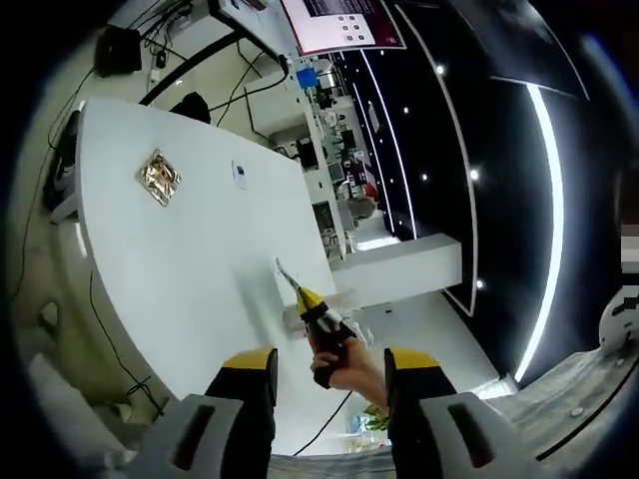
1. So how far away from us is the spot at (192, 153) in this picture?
Around 25.9 cm.
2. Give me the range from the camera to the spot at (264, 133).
Around 242.1 cm.
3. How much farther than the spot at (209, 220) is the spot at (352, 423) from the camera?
Around 46.2 cm.
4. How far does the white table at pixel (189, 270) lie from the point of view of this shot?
Around 23.1 cm.
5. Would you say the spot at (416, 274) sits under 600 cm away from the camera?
Yes.
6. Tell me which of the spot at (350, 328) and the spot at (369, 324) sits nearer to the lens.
The spot at (350, 328).
